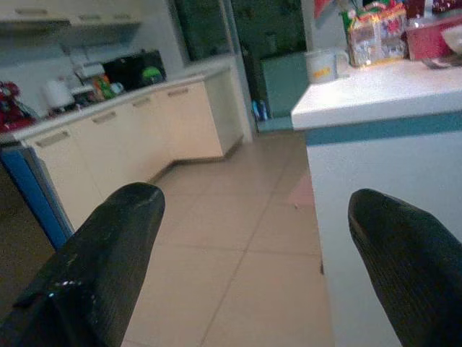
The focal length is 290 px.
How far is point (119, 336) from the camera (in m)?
0.071
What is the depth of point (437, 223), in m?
0.071
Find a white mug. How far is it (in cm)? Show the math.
Position in the image: (321, 61)
Edges: (326, 49), (330, 81)
Span in the image = √((330 − 326)² + (81 − 49)²) = 32 px
Physical span ≈ 7.8 cm
Depth = focal length × physical span / span in the image = 290 × 7.8 / 32 = 70.7 cm
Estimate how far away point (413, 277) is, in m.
0.067
